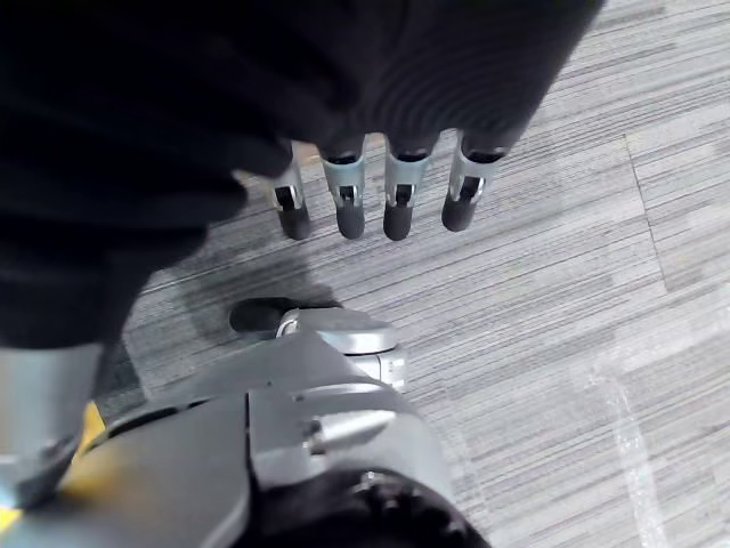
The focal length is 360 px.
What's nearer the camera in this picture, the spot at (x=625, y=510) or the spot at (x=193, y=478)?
the spot at (x=193, y=478)
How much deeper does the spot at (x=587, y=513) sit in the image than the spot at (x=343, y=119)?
approximately 55.8 centimeters
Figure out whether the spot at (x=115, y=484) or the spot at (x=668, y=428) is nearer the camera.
the spot at (x=115, y=484)
